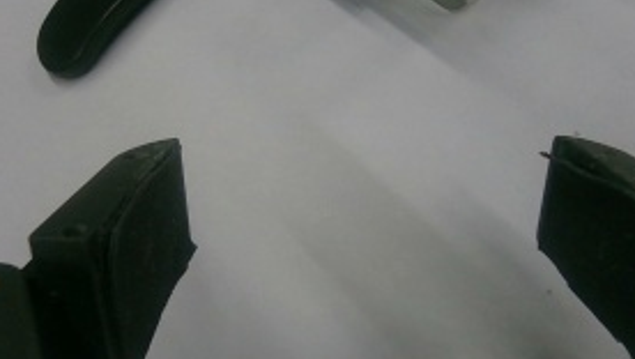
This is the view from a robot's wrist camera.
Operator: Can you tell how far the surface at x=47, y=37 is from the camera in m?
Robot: It's 0.178 m away.
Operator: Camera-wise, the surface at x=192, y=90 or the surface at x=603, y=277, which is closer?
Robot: It's the surface at x=603, y=277.
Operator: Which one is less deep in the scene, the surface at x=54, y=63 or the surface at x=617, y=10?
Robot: Looks like the surface at x=617, y=10.
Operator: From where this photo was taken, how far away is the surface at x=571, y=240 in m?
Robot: Roughly 0.088 m.
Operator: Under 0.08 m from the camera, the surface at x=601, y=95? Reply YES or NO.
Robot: NO
